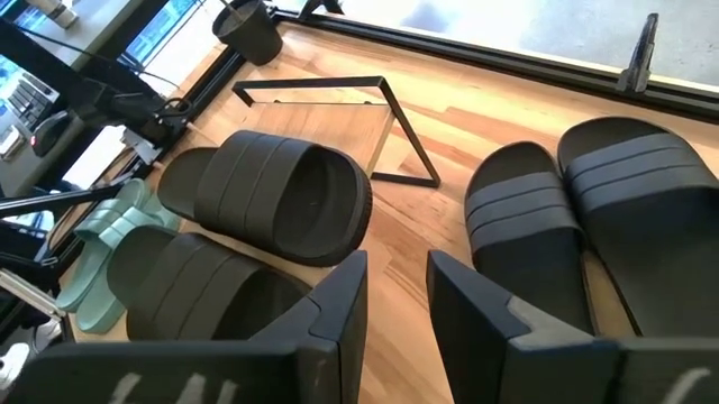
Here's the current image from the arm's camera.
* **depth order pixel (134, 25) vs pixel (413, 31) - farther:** Pixel (134, 25).
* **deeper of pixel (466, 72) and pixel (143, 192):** Pixel (143, 192).
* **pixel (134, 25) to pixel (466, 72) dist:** 88.8 cm.
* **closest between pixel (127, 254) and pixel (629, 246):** Pixel (629, 246).
